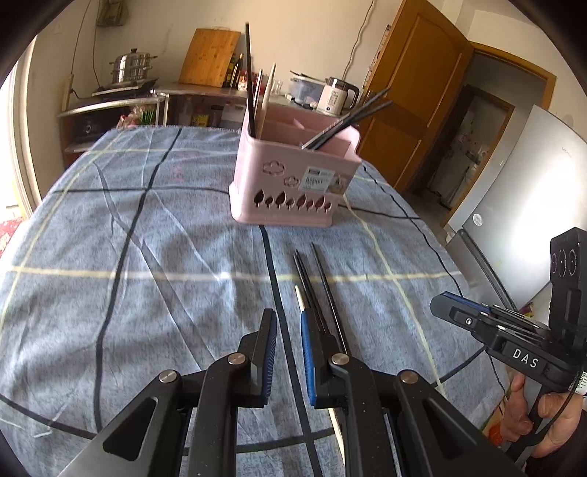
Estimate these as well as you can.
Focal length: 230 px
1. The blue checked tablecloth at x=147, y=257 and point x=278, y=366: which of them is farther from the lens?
The blue checked tablecloth at x=147, y=257 sits farther back.
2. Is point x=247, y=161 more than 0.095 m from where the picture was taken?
Yes
